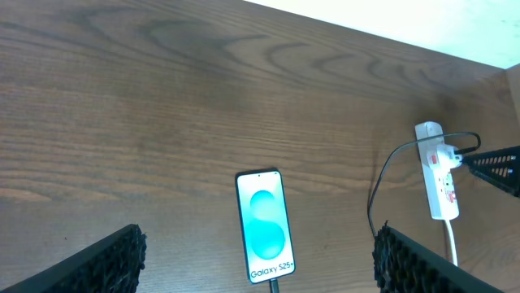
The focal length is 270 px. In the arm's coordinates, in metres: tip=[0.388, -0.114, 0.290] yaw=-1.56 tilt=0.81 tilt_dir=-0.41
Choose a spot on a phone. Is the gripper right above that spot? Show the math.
Phone: at (262, 208)
Where the gripper would land: (174, 224)
Gap right in the picture ≈ 0.126 m
Gap up in the picture ≈ 0.024 m
Picture right, in the arm's axes = (cos(yaw), sin(yaw)) = (cos(-1.56), sin(-1.56)) = (0.011, -1.000)
Picture up, in the arm's axes = (-sin(yaw), cos(yaw)) = (1.000, 0.011)
Move = gap right × picture right + gap up × picture up = 0.126 × (0.011, -1.000) + 0.024 × (1.000, 0.011) = (0.025, -0.126) m
Goal = tip + move = (0.388, -0.114) + (0.025, -0.126) = (0.413, -0.240) m
Distance to move = √(0.025² + (-0.126)²) = 0.128 m
Lined up (within 0.02 m)? 0.128 ≥ 0.02, so no
